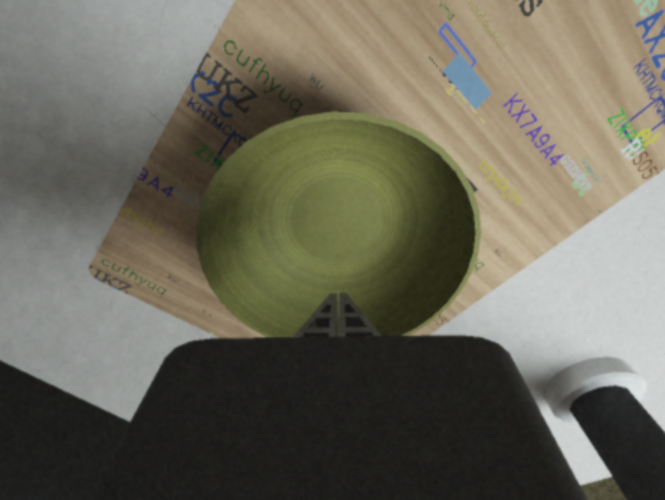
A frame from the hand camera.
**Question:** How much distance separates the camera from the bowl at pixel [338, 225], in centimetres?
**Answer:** 22.1 cm.

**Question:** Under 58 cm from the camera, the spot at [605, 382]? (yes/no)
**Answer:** Yes.

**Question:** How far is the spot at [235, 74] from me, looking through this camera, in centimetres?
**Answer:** 17.4 cm.

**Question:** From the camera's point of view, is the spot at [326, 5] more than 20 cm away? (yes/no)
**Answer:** No.

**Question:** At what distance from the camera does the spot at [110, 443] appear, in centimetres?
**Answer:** 48.7 cm.

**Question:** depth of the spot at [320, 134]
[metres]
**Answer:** 0.168 m.

